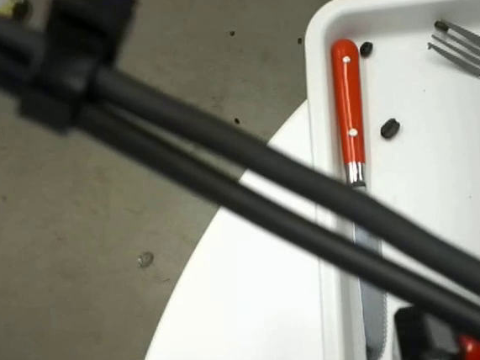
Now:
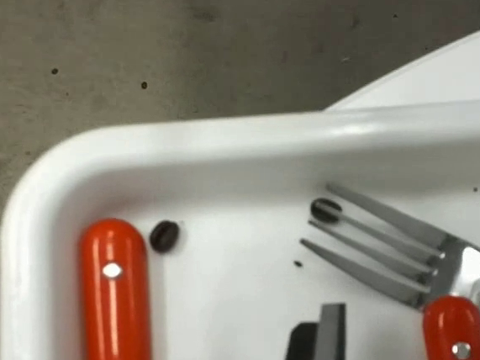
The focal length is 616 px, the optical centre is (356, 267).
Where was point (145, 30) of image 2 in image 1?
out of view
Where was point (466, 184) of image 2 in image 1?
out of view
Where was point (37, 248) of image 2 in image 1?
[320, 45]
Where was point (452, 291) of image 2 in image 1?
out of view
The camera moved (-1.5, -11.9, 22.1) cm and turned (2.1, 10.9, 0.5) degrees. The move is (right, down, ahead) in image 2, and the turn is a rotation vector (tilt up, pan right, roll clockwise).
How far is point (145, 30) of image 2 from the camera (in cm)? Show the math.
Same point in image 1: out of view, so can't triangulate
Depth by eye ≈ 100.7 cm
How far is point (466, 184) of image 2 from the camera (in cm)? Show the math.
Same point in image 1: out of view, so can't triangulate
Depth by eye ≈ 19.2 cm
